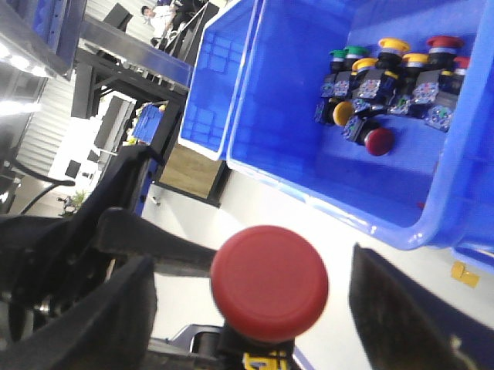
In order to align with the large blue plastic crate located at <441, 169>, should the arm translate left or right? Answer: Right, no doubt.
In order to align with the red-rimmed button located at <380, 140>, should the arm translate left or right? Answer: Right, no doubt.
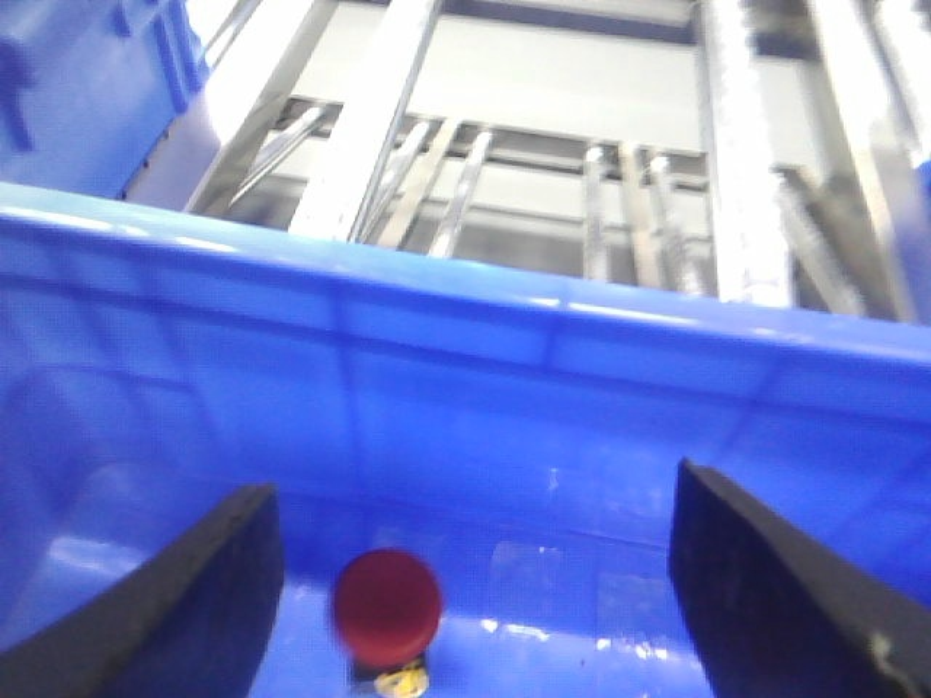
In order to align with the red button located at <386, 599>, should the arm translate left or right? Answer: Left, no doubt.
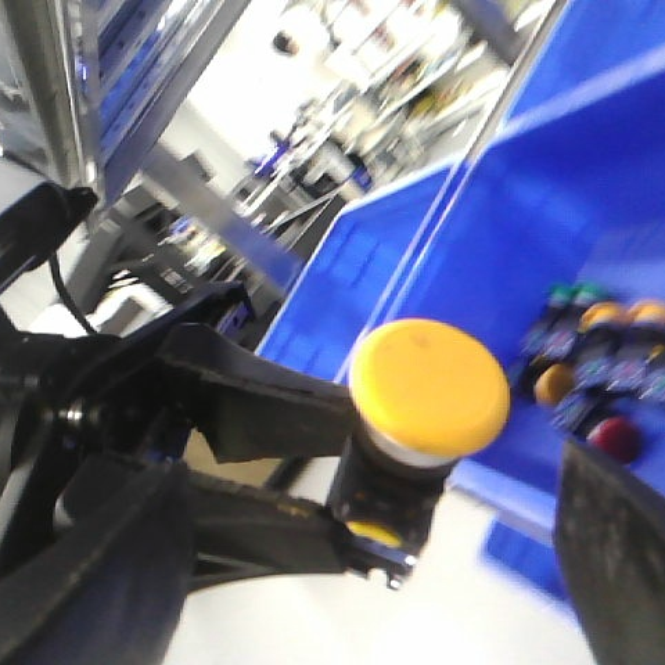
In order to align with the yellow-orange button located at <427, 384>, should the arm translate left or right? Answer: Right, no doubt.
